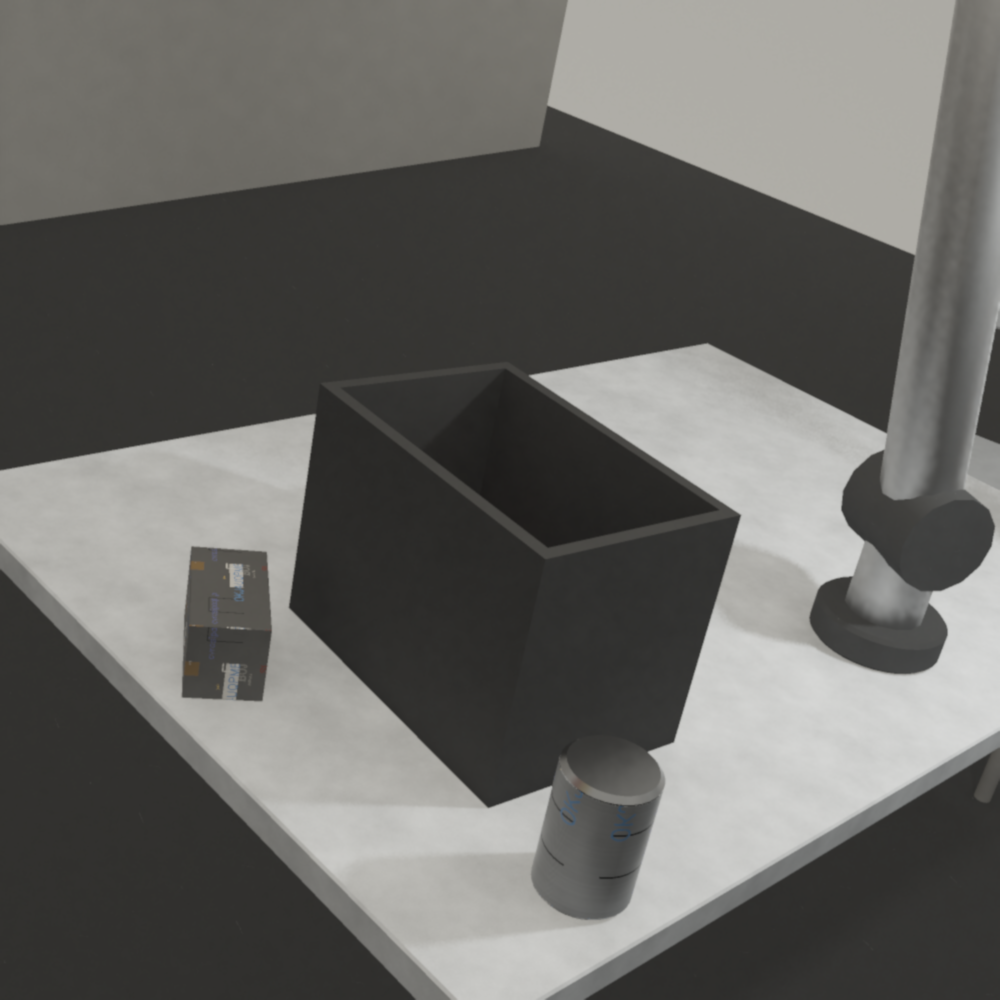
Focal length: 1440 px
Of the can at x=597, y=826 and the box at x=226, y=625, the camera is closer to the can.
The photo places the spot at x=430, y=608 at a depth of 111 cm.
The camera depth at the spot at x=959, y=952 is 210 cm.
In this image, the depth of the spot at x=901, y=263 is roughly 558 cm.
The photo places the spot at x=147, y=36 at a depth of 423 cm.
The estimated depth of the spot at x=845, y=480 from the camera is 178 cm.
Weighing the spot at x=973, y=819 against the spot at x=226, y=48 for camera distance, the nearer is the spot at x=973, y=819.
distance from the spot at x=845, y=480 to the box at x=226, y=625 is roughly 93 cm
